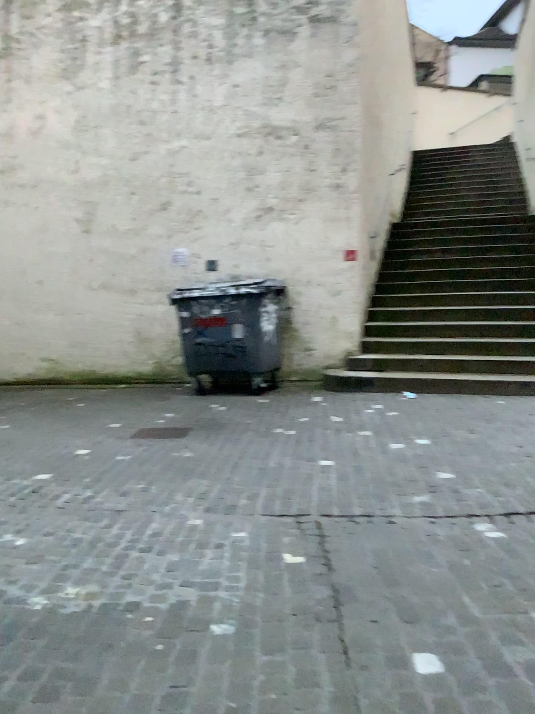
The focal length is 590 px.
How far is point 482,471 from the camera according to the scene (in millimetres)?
4105

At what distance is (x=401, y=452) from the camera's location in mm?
4570

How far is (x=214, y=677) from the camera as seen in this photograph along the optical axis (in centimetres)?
198

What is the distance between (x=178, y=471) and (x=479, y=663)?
2.80 metres

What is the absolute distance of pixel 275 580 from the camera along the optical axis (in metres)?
2.69

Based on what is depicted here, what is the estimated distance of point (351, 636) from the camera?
7.22 feet

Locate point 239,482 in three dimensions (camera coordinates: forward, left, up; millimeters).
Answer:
(4145, 186, -929)

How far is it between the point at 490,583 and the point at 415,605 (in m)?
0.43

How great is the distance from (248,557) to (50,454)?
8.70ft

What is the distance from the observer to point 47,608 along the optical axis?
8.22 feet

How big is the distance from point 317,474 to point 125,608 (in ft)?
6.55

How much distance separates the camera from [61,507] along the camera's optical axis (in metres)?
3.79

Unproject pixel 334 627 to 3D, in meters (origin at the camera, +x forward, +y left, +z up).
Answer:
(2.26, -0.26, -1.06)

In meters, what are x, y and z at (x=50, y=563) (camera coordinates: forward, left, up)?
(2.96, 1.08, -1.07)

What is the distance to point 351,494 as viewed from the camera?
3826 mm

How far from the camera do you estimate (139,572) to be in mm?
2836
